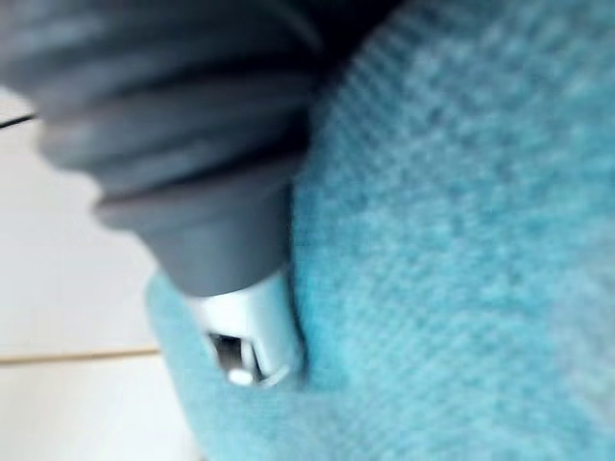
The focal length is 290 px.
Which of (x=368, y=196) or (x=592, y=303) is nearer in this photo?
(x=592, y=303)

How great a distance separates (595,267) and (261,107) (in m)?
0.071

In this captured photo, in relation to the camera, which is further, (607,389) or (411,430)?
(411,430)

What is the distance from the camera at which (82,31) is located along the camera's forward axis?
45 millimetres

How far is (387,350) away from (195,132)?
69 mm

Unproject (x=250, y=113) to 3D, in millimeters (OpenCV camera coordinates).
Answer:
(-11, -29, 65)

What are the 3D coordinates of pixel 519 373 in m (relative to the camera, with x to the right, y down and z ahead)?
(0.045, 0.027, 0.059)

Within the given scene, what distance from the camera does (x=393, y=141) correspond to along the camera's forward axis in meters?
0.063

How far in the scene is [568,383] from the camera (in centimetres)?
5.4

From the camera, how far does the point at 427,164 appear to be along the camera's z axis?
6.1 centimetres

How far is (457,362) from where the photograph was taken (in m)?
0.063

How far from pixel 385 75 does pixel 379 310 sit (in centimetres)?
5.5

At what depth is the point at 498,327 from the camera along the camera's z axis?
0.060 metres

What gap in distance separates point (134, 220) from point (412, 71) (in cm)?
6.8

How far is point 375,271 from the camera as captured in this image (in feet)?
0.241

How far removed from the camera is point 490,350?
60 millimetres

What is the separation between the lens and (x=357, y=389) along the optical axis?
3.36 inches

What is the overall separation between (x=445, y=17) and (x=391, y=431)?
100 mm

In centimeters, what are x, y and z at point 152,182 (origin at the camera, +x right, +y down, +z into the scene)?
(-3.1, -1.2, 6.1)
